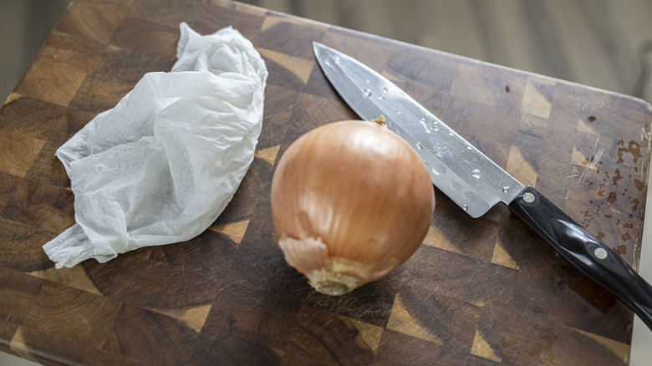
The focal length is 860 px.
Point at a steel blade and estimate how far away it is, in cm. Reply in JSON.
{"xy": [421, 134], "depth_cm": 51.3}
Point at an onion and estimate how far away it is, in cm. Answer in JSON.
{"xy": [350, 203], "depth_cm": 42.2}
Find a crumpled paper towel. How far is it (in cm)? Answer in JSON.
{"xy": [165, 151], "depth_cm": 49.5}
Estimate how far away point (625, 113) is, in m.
0.540
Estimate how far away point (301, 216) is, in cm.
42.8
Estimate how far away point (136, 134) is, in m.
0.509
